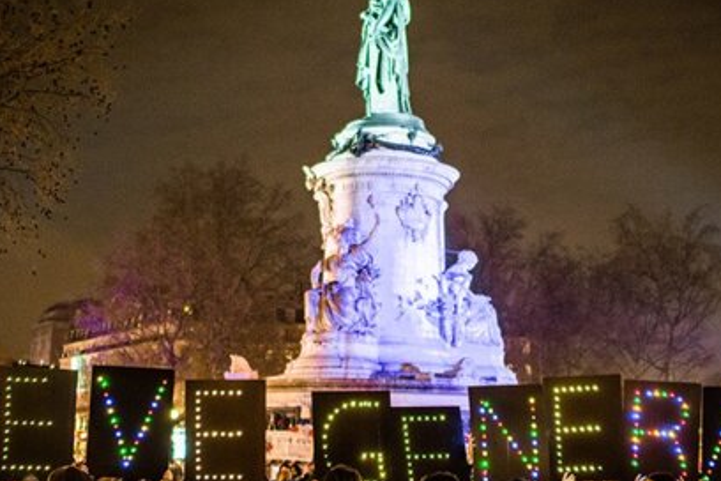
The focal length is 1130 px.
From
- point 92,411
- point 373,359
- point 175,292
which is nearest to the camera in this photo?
point 92,411

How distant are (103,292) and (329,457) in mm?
42659

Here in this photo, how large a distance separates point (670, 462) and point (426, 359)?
1798cm

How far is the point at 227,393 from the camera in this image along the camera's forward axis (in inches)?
496

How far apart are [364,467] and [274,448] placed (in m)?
15.8

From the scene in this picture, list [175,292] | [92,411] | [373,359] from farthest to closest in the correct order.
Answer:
1. [175,292]
2. [373,359]
3. [92,411]

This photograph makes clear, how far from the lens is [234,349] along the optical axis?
51.8 m

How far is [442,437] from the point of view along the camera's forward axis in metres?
12.5

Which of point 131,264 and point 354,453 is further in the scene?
point 131,264

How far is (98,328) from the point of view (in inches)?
2184

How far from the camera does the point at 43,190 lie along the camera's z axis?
17.2 m

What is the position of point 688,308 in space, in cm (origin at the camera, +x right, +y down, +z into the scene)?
(1612, 335, 5519)

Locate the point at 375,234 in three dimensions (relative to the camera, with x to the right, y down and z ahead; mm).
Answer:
(419, -173, 31395)

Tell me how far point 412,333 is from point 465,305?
2.13 meters

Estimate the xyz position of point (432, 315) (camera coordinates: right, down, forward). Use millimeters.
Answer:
(1999, 2093, 31554)

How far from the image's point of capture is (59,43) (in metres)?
16.6

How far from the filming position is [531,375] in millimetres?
61737

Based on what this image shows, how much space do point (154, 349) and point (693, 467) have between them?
45398 millimetres

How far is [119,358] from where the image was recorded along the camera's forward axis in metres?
54.2

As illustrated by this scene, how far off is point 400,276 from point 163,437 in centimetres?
1922

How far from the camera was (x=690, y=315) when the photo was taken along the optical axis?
55.2m

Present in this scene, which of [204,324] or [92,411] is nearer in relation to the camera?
[92,411]

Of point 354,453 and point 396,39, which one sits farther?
point 396,39
